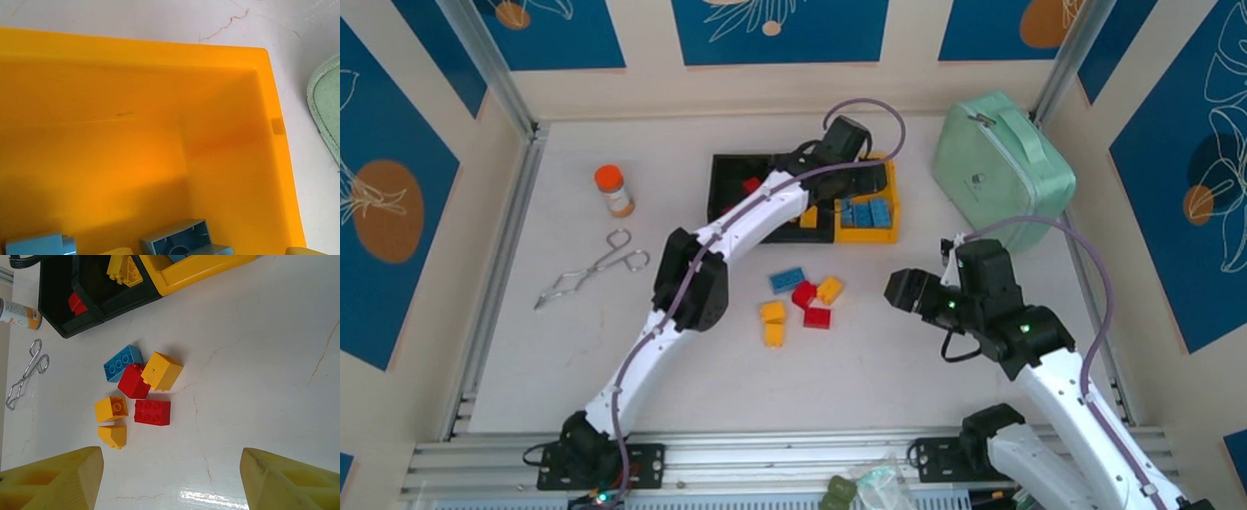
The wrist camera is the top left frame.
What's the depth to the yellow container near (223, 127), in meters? Approx. 0.154m.
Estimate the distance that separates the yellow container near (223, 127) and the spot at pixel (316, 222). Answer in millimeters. Approx. 132mm.
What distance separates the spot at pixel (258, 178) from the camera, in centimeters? Approx. 13.5cm.
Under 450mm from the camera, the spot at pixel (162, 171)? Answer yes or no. Yes.
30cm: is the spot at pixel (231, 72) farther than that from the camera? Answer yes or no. No.
